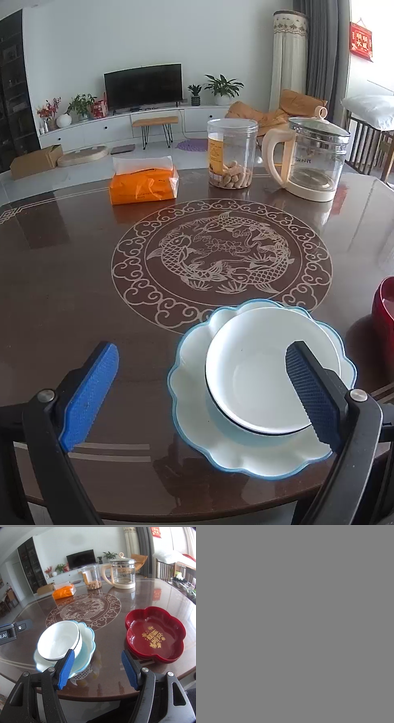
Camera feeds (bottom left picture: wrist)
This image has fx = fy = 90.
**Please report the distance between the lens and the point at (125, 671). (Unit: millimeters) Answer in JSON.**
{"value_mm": 189}

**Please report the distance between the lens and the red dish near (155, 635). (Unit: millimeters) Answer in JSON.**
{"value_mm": 217}

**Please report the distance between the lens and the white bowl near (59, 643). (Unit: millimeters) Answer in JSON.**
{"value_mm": 230}

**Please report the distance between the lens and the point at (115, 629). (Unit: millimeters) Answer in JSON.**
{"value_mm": 290}

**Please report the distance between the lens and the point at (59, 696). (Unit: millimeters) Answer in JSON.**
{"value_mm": 164}

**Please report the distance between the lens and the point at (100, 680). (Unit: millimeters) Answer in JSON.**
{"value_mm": 186}

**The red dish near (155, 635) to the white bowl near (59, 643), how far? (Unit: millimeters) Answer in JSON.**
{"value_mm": 260}

